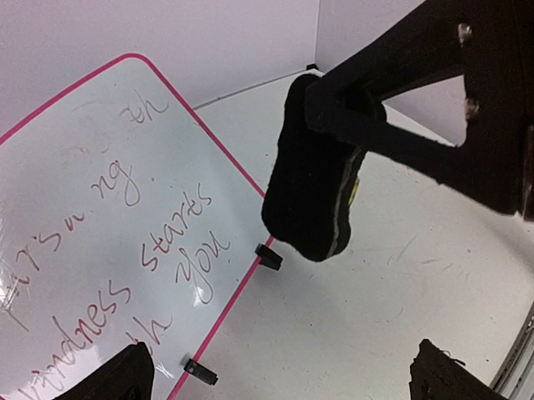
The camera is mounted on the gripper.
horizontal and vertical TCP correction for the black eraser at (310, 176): 0.010 meters to the right; 0.047 meters up
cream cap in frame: false
